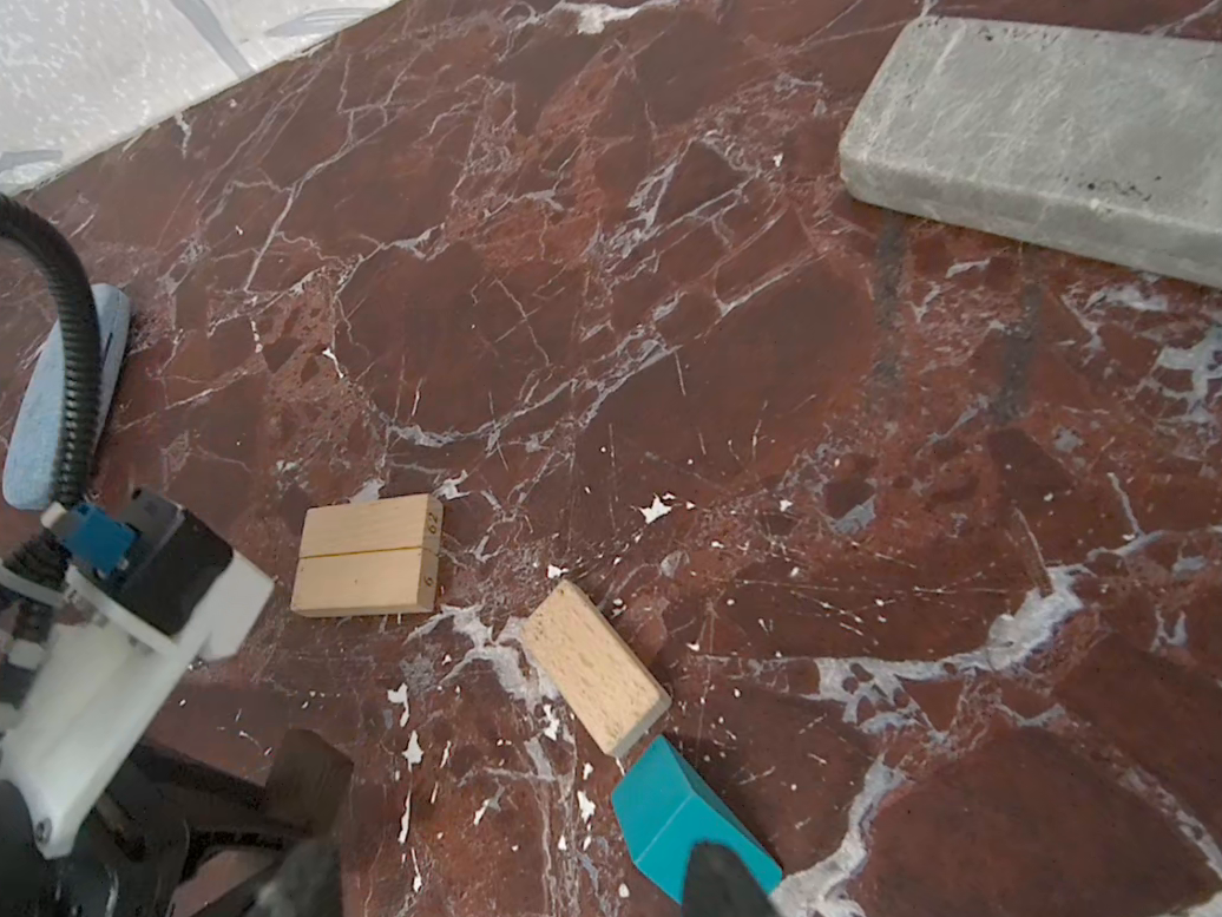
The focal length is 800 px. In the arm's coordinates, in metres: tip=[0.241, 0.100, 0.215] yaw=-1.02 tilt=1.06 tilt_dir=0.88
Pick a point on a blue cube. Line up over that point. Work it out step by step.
Blue cube: pixel (675, 813)
Spot straight below the gripper: (819, 885)
Error right in the image ≈ -0.036 m
Error up in the image ≈ 0.020 m
Image right, in the arm's axes = (cos(yaw), sin(yaw)) = (cos(-1.02), sin(-1.02)) = (0.523, -0.852)
Image up, in the arm's axes = (-sin(yaw), cos(yaw)) = (0.852, 0.523)
Move = error right · image right + error up · image up = -0.036 · (0.523, -0.852) + 0.020 · (0.852, 0.523) = (-0.002, 0.041) m
Target = tip + move = (0.241, 0.100) + (-0.002, 0.041) = (0.239, 0.141) m
Distance to move = √((-0.002)² + 0.041²) = 0.041 m
Lined up before the move (within 0.02 m)? 0.041 ≥ 0.02, so no
